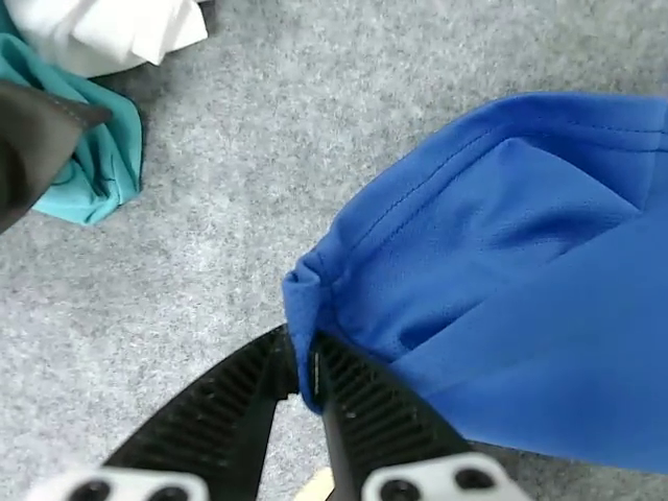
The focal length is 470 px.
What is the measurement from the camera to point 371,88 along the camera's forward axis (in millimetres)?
181

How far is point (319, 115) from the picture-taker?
0.185 meters

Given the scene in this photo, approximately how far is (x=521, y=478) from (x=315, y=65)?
0.200m

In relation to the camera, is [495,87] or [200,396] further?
[495,87]

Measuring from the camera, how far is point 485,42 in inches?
6.92

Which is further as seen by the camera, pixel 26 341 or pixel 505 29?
pixel 26 341

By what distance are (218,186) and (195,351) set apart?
7.5 centimetres

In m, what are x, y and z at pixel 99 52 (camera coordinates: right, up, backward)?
(-0.080, 0.070, -0.172)

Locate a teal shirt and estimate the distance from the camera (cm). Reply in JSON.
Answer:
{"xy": [95, 157], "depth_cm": 18.2}

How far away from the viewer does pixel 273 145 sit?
188 mm

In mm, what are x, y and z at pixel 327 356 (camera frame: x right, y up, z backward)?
(1, -27, -118)

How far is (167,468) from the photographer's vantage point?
79mm

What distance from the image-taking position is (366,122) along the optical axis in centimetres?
18.4

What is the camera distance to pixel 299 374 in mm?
122

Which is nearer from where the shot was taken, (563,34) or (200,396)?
(200,396)

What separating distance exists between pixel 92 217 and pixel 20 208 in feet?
0.134

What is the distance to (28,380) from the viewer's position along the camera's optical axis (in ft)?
0.723

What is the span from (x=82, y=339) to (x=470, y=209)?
0.175 metres

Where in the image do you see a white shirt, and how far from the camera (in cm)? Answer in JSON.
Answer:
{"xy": [105, 31], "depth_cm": 16.6}
